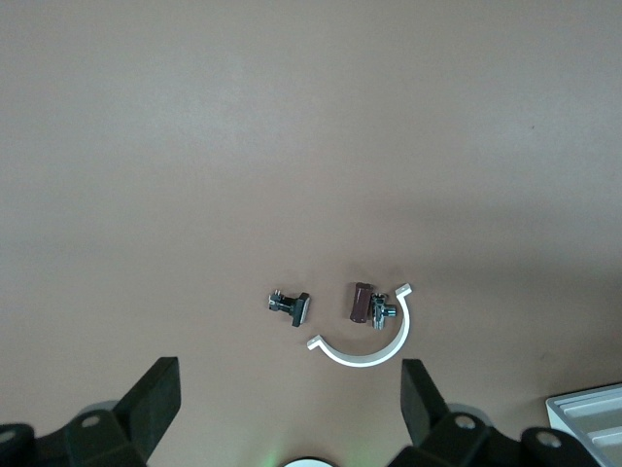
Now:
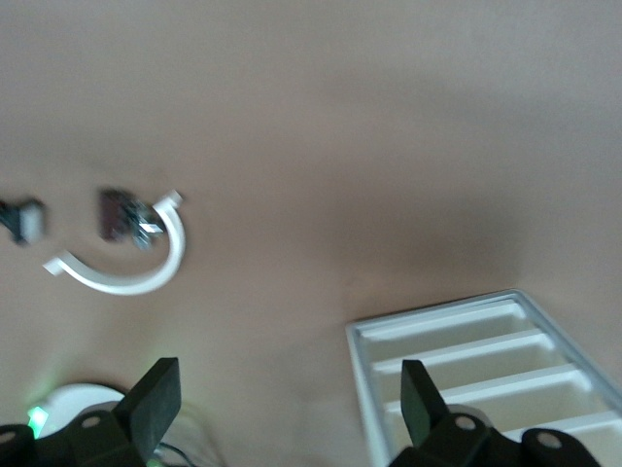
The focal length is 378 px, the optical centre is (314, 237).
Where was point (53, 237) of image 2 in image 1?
[311, 324]
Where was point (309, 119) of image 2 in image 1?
[508, 225]
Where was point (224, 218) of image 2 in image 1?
[439, 303]
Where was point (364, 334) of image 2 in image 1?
[565, 409]
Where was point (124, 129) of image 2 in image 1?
[376, 241]
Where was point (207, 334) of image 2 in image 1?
hidden
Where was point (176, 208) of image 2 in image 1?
[405, 297]
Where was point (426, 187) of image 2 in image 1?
[605, 271]
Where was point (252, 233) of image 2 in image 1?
[460, 315]
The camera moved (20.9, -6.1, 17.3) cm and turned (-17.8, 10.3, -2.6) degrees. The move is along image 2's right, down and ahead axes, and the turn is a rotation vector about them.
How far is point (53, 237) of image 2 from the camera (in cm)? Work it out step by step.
In image 1: (311, 324)
Lens distortion: small
Without the rotation = (311, 324) rotated by (17.8, -10.3, 2.6) degrees = (241, 203)
Shift in x = 241 - 53 = 188 px
Pixels from centre = 241 - 314 = -73 px
Depth = (focal length · move right - pixels from centre · move ahead) / shift = (378 · 20.9 - (-73) · 17.3) / 188 = (7900.2 - (-1262.9)) / 188 = 9163.1 / 188 = 48.7 cm
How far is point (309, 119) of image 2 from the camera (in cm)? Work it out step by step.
In image 1: (508, 225)
Lens distortion: small
Without the rotation = (508, 225) rotated by (17.8, -10.3, 2.6) degrees = (439, 115)
Shift in x = 439 - 309 = 130 px
Pixels from centre = 439 - 314 = 125 px
Depth = (focal length · move right - pixels from centre · move ahead) / shift = (378 · 20.9 - 125 · 17.3) / 130 = (7900.2 - 2162.5) / 130 = 5737.7 / 130 = 44.1 cm
